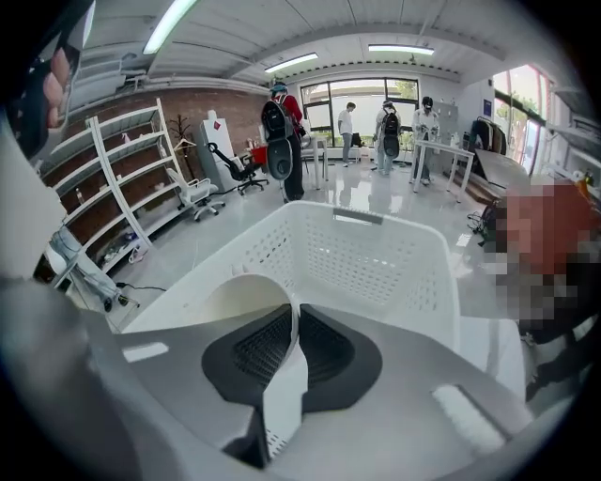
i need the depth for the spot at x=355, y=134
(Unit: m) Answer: 3.46 metres
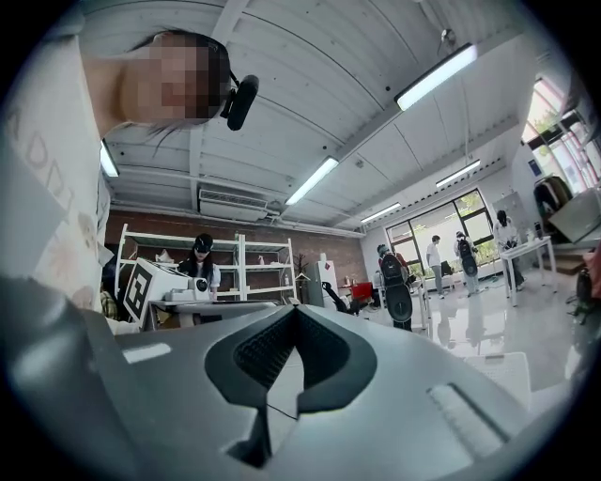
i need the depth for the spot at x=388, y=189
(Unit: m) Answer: 3.09 metres
